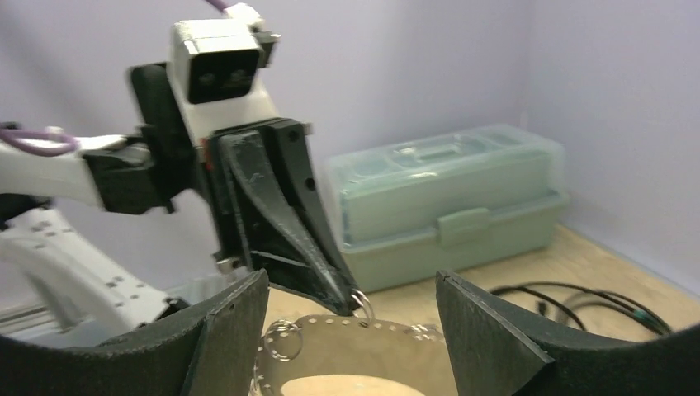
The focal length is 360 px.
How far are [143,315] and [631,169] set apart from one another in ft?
2.607

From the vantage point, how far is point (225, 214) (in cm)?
23.4

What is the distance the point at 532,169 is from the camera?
62.9cm

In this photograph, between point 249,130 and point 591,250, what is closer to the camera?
point 249,130

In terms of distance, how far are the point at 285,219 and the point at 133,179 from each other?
0.548ft

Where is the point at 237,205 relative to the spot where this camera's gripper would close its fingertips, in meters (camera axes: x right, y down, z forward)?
(-0.072, -0.025, 0.075)

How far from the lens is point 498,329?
0.083 m

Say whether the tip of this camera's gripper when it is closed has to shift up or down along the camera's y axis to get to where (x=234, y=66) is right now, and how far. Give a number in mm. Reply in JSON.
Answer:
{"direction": "up", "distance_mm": 103}

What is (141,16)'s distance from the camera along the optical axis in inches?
22.85

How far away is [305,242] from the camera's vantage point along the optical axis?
0.688 feet

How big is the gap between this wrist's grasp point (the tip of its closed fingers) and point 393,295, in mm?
522

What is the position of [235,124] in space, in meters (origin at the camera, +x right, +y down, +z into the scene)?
(-0.076, -0.049, 0.225)

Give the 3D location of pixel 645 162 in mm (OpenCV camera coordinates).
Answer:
(489, -67, 599)

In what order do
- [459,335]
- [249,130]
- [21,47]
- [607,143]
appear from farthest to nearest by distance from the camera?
[607,143] → [21,47] → [249,130] → [459,335]

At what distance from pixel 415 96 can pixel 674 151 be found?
0.446 meters

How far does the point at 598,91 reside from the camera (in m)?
0.652

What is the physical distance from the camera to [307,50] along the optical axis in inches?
26.07

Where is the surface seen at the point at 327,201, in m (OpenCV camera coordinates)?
(-0.062, -0.002, 0.762)

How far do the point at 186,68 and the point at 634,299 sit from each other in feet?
2.241

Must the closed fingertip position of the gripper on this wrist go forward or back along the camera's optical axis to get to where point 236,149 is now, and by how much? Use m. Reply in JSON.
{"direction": "forward", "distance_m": 0.058}

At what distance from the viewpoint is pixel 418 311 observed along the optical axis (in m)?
0.604

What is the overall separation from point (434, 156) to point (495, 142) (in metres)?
0.125

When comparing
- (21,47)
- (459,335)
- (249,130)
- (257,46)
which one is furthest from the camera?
(21,47)

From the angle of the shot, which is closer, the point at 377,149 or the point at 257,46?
the point at 257,46

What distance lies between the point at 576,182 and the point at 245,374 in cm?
81.0

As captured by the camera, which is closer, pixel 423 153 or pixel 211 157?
pixel 211 157

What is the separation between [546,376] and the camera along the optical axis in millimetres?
63
